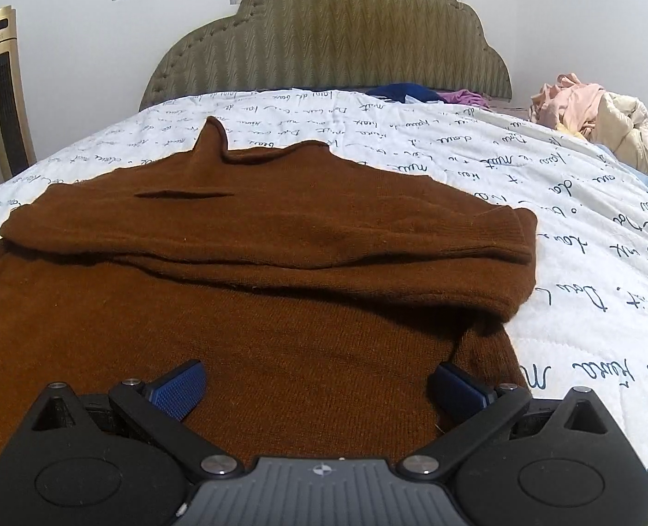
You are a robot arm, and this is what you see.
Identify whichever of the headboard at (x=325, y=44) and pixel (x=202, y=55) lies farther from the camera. The headboard at (x=325, y=44).
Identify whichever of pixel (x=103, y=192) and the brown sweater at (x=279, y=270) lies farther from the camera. Pixel (x=103, y=192).
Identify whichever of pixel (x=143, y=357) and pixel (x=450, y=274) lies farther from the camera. Pixel (x=450, y=274).
